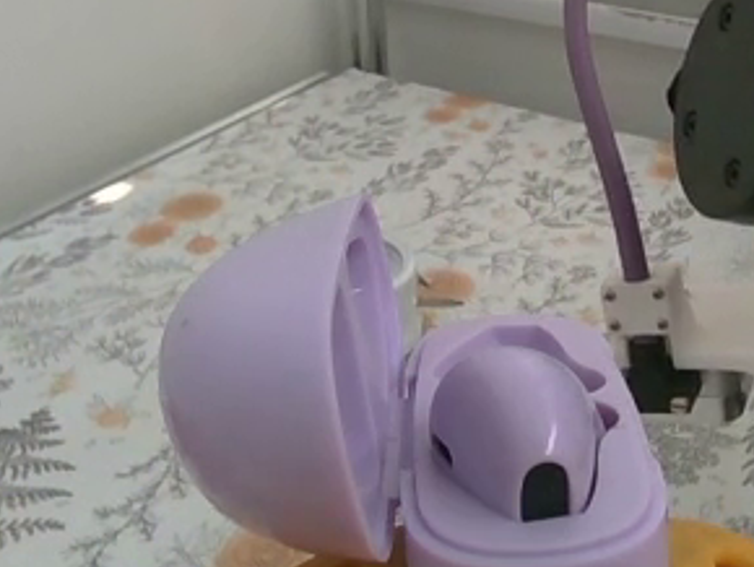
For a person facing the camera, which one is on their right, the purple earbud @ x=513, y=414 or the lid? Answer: the lid
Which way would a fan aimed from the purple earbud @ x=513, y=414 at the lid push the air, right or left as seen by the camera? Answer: left
